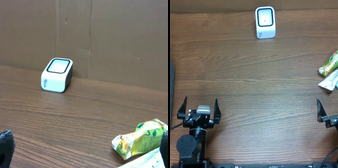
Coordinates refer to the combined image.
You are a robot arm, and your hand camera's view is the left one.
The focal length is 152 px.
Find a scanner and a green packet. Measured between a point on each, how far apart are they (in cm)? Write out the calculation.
Scanner: pixel (57, 75), depth: about 52.7 cm
Green packet: pixel (142, 138), depth: about 29.4 cm
Difference in the image plane: about 25.1 cm
Depth difference = 52.7 - 29.4 = 23.3 cm
Straight-line distance = sqrt(difference in the image plane^2 + depth difference^2) = sqrt(25.1^2 + 23.3^2) = 34.2 cm
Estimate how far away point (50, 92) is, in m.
0.534
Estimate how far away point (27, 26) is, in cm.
66.9
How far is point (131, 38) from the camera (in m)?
0.569
